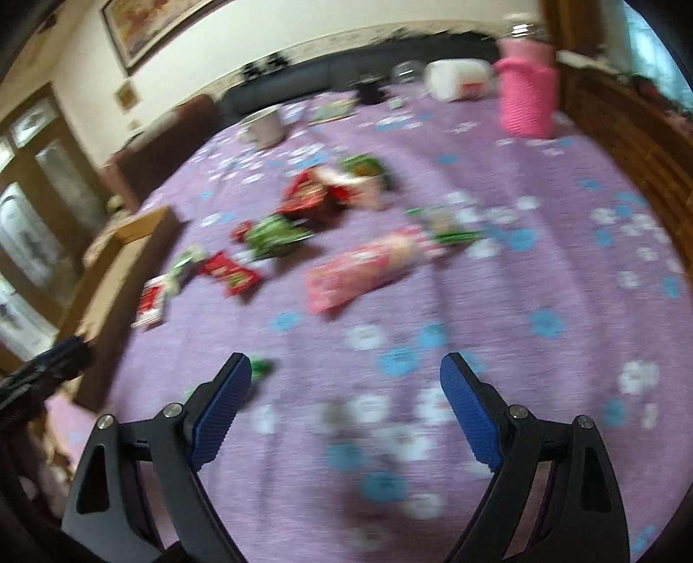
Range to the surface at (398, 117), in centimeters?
Roughly 37.6 cm
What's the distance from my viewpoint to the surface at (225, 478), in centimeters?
Roughly 12.6 cm
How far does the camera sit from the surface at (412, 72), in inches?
Roughly 15.5 in
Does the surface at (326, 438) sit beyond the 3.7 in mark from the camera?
Yes
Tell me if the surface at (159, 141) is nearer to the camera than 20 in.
No
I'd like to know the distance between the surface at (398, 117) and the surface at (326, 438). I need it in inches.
Roughly 17.9 in
